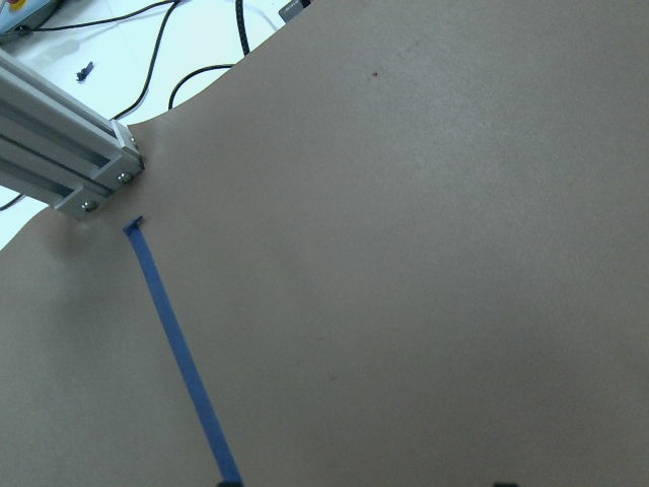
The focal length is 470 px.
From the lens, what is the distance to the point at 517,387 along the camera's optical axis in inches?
8.41

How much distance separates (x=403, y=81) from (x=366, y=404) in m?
0.184

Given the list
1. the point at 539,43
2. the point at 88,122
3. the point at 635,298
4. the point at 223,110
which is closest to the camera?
the point at 635,298

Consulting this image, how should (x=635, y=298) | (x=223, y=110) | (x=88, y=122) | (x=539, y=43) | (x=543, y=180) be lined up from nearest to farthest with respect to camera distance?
(x=635, y=298) < (x=543, y=180) < (x=539, y=43) < (x=88, y=122) < (x=223, y=110)

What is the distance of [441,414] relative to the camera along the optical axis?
0.222m

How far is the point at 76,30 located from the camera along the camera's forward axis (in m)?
0.584

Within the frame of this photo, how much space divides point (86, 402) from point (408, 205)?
0.763ft

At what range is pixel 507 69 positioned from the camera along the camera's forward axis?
259 millimetres

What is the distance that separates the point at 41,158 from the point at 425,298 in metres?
0.240

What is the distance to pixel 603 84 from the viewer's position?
23.8cm

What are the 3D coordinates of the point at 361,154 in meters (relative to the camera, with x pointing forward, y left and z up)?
(0.273, -0.021, 0.051)

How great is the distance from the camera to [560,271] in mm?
220

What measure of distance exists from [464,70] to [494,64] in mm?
16

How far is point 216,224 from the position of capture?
0.297 meters

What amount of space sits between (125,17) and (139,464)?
0.508m

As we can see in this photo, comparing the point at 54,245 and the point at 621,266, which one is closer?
the point at 621,266

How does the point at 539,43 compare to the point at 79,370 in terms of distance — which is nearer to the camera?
the point at 539,43

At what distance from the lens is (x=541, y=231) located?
0.228 meters

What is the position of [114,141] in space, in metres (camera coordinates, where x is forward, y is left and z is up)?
(0.306, 0.138, 0.066)

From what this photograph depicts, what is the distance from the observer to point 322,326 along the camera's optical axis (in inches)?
10.00

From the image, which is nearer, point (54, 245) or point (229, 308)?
point (229, 308)

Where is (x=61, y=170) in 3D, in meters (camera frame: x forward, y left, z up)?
(0.295, 0.167, 0.045)

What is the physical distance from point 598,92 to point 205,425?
0.274 metres
